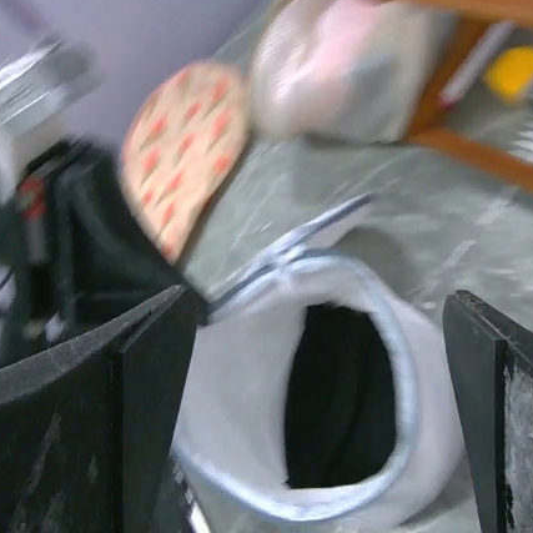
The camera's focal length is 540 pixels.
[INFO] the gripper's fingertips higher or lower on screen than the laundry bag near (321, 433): higher
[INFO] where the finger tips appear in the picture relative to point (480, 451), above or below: above
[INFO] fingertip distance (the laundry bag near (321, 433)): 0.28 meters
